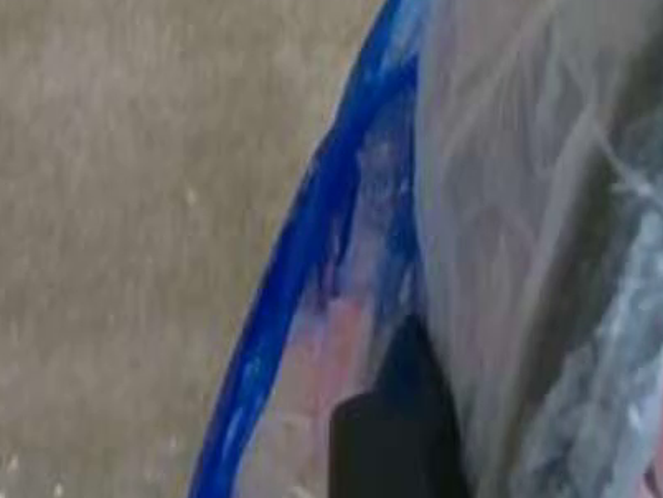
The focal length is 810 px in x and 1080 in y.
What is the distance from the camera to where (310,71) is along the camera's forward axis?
0.513 meters

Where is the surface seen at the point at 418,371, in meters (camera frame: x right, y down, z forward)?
(0.016, 0.017, 0.147)

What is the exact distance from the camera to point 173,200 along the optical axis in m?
0.479

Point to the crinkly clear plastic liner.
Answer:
[561, 202]

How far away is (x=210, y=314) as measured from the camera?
47.6 cm

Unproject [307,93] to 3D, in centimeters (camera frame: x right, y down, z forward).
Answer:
(-1.4, -7.1, 51.0)

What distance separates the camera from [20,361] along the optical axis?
0.443 m

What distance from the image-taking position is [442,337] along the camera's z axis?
14.5 cm

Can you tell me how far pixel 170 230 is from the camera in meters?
0.476

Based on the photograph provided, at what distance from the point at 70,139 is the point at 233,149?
0.303 ft

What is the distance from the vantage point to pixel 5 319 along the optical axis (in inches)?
17.47

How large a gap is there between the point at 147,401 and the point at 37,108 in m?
0.137

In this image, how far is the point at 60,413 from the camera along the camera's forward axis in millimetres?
445
